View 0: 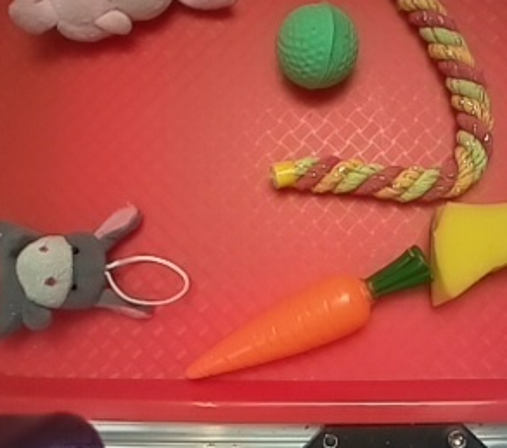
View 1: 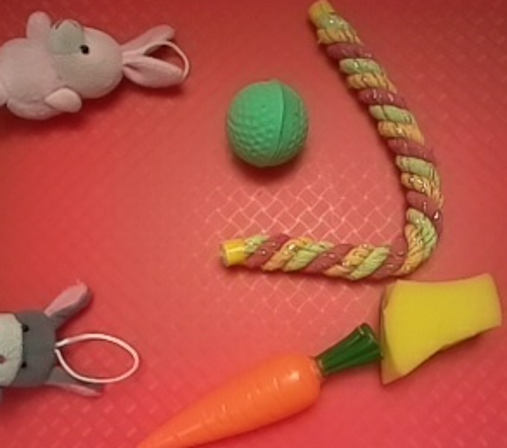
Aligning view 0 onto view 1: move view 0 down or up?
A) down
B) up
A
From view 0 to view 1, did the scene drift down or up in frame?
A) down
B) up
A
